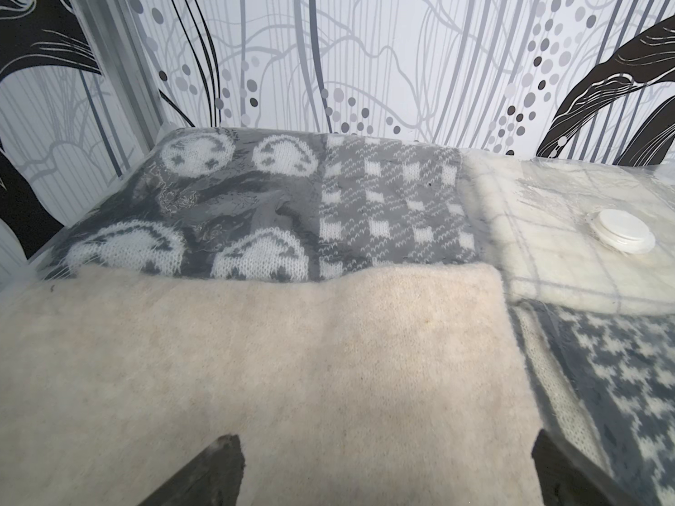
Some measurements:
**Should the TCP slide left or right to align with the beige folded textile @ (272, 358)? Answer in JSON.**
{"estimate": "left"}

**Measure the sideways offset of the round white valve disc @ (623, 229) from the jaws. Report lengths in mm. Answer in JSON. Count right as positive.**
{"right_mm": 196}

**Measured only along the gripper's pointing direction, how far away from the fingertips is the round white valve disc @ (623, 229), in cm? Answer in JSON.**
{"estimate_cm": 17.6}

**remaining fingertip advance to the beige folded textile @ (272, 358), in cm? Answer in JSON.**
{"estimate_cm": 5.8}

